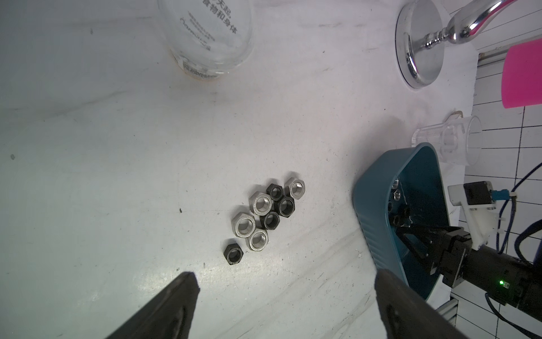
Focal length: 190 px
Query: How far am I from the silver nut at x=294, y=187, measured at the fingertips?
A) 15.7 cm
B) 37.7 cm
C) 24.3 cm
Result: A
